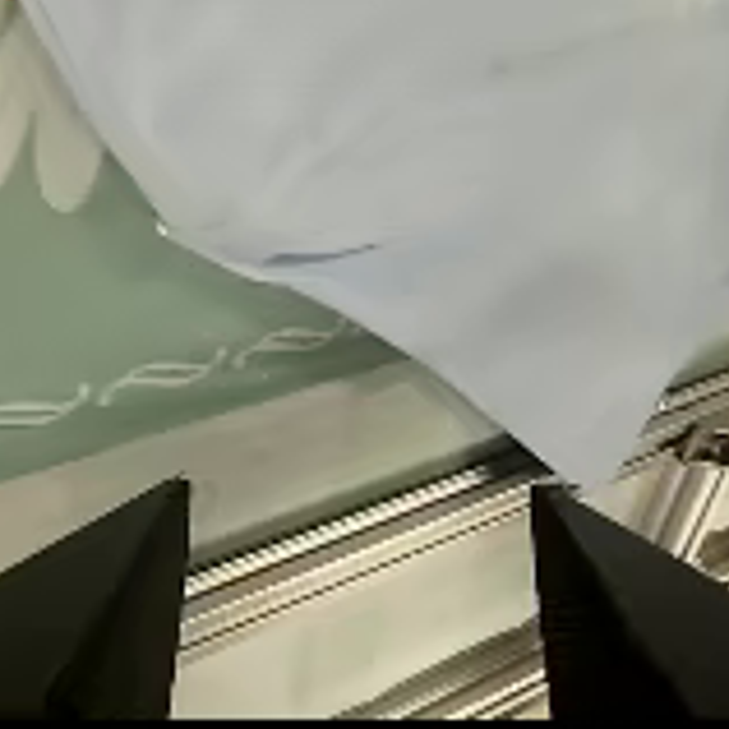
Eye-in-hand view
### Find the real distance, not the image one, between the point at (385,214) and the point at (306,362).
Roughly 45 millimeters in a straight line.

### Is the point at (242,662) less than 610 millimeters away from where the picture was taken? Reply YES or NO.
YES

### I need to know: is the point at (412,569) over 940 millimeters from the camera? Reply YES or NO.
NO

